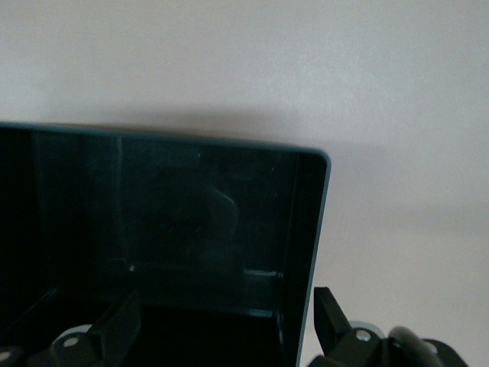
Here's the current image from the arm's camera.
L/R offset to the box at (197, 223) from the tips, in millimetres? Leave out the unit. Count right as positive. -44
